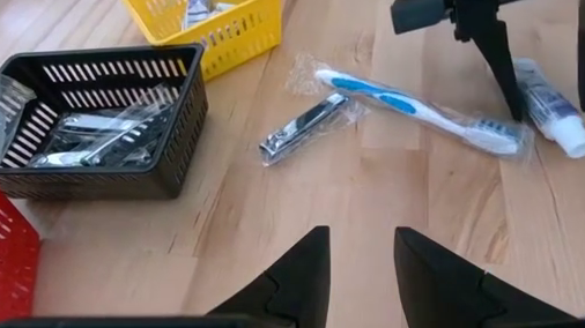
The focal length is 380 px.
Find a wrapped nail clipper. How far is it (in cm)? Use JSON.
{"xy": [303, 131], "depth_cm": 26.9}
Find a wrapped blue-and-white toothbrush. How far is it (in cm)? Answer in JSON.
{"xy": [419, 105], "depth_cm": 26.4}
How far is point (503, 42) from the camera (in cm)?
23.2
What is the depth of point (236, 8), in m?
0.28
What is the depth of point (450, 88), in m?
0.29
